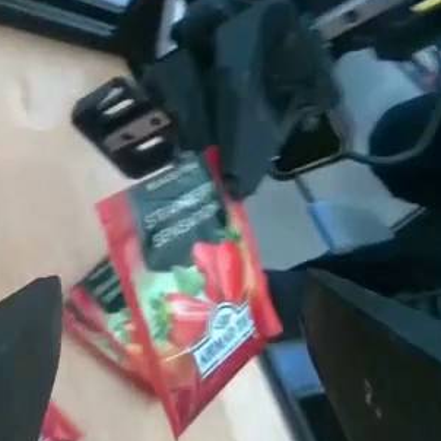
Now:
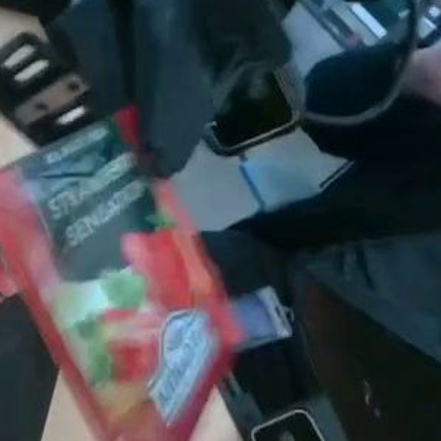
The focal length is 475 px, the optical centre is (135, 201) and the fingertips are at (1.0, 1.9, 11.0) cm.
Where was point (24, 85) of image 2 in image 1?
[111, 118]
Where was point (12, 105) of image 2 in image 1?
[102, 136]
